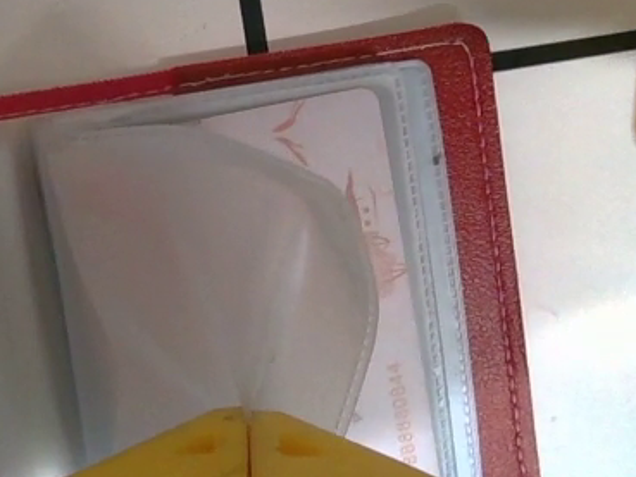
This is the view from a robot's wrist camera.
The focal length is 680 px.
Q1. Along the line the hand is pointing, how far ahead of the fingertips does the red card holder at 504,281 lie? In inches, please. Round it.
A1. 2 inches

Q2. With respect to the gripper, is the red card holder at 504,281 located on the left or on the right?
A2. right

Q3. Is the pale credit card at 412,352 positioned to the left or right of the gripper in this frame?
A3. right

